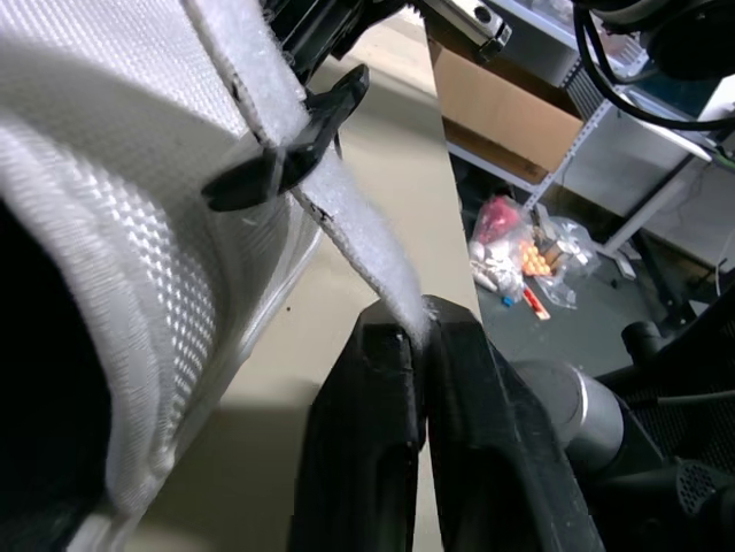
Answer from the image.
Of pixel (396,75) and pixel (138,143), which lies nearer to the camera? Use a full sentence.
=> Looking at pixel (396,75) and pixel (138,143), what sits nearer the lens is pixel (138,143).
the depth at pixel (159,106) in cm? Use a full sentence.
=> The z-distance from the camera to pixel (159,106) is 7.0 cm.
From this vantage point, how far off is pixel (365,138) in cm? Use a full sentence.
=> In camera coordinates, pixel (365,138) has a depth of 22.5 cm.
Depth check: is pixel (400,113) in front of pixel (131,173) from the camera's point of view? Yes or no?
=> No.
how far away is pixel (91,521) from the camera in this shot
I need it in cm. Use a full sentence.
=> The distance from the camera to pixel (91,521) comes out to 6.5 cm.
